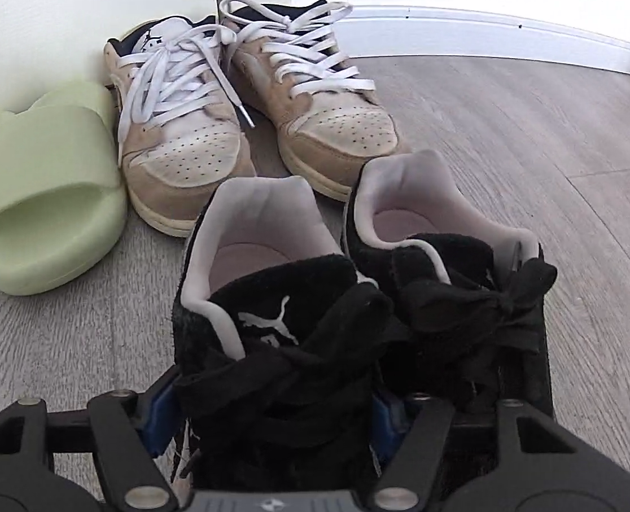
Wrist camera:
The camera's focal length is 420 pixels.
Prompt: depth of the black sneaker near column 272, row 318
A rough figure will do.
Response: 127 mm

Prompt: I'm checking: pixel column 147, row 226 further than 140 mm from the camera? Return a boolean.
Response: true

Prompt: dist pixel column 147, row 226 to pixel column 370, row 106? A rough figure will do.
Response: 185 mm

